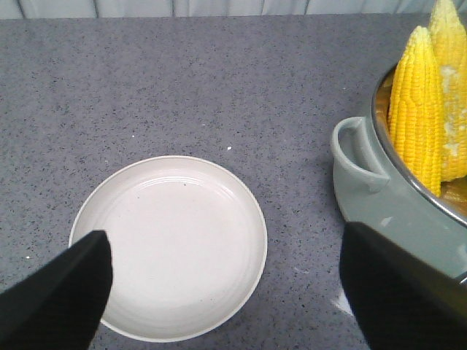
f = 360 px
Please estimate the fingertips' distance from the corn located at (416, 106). 28.2 cm
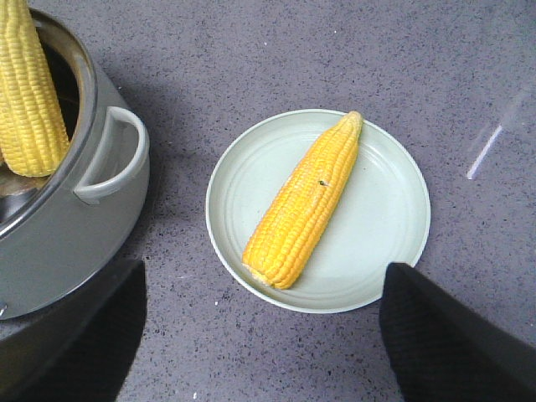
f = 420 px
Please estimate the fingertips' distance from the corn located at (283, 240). 20.7 cm
